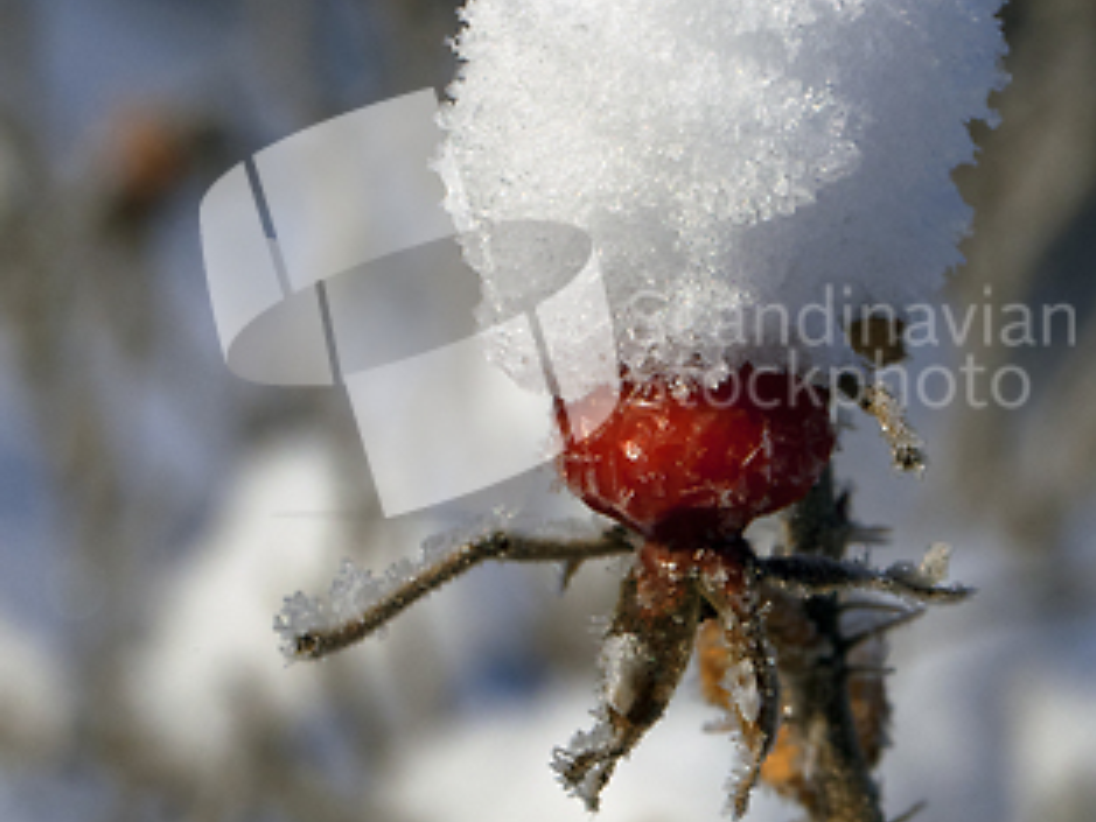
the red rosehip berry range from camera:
5.6 in
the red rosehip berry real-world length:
0.8 in
